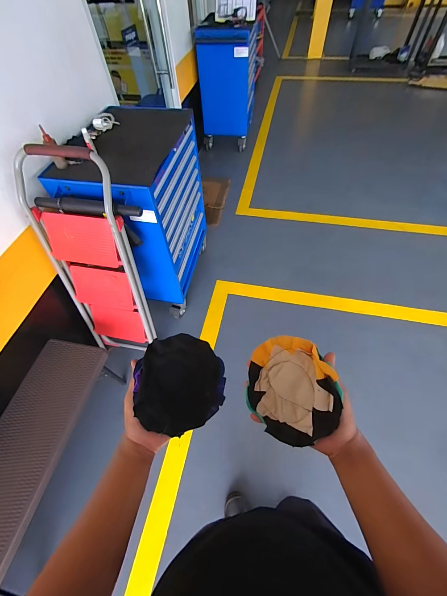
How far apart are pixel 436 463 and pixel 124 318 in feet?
5.799

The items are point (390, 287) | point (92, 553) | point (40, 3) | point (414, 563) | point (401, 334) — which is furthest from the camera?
point (390, 287)

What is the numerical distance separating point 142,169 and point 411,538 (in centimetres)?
124.2

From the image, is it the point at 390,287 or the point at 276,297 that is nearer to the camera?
the point at 276,297

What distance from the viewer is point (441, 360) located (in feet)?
4.725

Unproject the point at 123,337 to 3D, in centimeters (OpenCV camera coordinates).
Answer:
(-57.2, 22.8, 148.1)

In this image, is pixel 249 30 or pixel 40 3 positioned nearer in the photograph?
pixel 40 3

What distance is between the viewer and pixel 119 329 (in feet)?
4.767

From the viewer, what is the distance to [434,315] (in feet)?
4.987

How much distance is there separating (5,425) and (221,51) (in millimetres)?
2820

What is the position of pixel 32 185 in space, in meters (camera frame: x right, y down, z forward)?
(-0.692, -0.406, 0.940)

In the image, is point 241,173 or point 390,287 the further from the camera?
point 241,173

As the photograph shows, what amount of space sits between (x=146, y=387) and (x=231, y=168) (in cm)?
253.3

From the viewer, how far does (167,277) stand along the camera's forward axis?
133.7cm

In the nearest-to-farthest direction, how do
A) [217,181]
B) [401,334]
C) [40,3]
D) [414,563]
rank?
[414,563] → [40,3] → [401,334] → [217,181]

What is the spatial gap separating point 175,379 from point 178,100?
2.345m

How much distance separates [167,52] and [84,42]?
36.84 inches

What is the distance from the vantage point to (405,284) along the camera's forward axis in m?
2.033

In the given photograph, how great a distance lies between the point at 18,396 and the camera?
1.037 meters

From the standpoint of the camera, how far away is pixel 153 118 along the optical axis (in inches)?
40.70

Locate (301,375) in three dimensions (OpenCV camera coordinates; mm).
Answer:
(125, 123, 413)

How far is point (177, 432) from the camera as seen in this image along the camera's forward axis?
0.419 metres

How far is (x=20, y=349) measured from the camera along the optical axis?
105.7 cm
